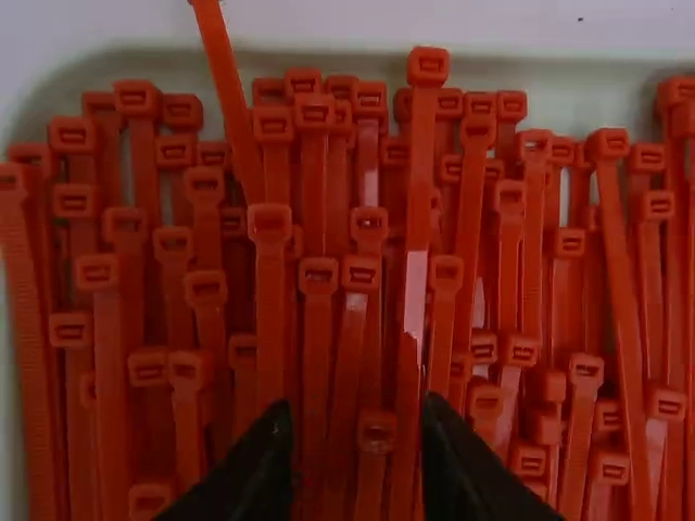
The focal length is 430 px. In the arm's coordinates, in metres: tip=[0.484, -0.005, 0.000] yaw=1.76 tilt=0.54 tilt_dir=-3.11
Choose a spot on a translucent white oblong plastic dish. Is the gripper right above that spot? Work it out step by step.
Translucent white oblong plastic dish: pixel (578, 97)
Going straight down, the gripper lands at: (355, 409)
Offset right in the image: about 0.065 m
Offset up in the image: about 0.084 m
Image right, in the arm's axes = (cos(yaw), sin(yaw)) = (cos(1.76), sin(1.76)) = (-0.188, 0.982)
Image up, in the arm's axes = (-sin(yaw), cos(yaw)) = (-0.982, -0.188)
Move = offset right * image right + offset up * image up = 0.065 * (-0.188, 0.982) + 0.084 * (-0.982, -0.188) = (-0.095, 0.048) m
Goal = tip + move = (0.484, -0.005) + (-0.095, 0.048) = (0.389, 0.043) m
Length of the move = sqrt((-0.095)^2 + 0.048^2) = 0.106 m
Lined up (within 0.02 m)? 0.106 >= 0.02, so no
